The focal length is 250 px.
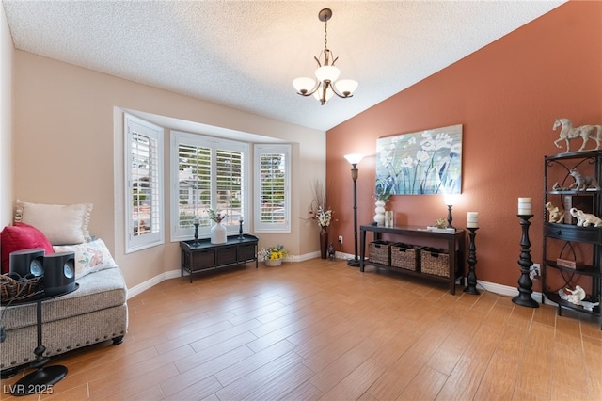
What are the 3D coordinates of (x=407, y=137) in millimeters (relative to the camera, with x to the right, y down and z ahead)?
(1706, -999, 3988)

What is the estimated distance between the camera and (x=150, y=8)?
84.7 inches

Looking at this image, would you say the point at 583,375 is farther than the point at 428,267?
No

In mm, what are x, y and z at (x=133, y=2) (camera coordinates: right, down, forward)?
(-1404, -1656, 2088)

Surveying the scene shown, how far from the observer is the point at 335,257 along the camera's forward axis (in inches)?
200

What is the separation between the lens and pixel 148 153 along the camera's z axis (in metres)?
3.49

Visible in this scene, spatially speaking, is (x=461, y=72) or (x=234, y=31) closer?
(x=234, y=31)

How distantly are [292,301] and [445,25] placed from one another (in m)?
3.63

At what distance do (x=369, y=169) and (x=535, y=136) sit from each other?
2.22m

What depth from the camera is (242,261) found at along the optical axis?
163 inches

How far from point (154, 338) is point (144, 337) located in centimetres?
10

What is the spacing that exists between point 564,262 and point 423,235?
54.3 inches

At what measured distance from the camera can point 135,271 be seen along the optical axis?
10.6 feet

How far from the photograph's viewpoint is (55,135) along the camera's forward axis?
2572mm

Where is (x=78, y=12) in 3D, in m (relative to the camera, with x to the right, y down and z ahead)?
(-1.89, -1.59, 2.12)

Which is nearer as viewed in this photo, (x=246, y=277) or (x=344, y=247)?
(x=246, y=277)

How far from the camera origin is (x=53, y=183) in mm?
2564

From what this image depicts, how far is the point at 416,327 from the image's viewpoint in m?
2.41

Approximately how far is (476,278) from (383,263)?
1.20m

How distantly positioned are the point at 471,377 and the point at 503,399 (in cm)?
20

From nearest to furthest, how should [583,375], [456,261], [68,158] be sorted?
[583,375], [68,158], [456,261]

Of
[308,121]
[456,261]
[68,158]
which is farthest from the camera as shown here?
[308,121]

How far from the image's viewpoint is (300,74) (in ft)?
10.8
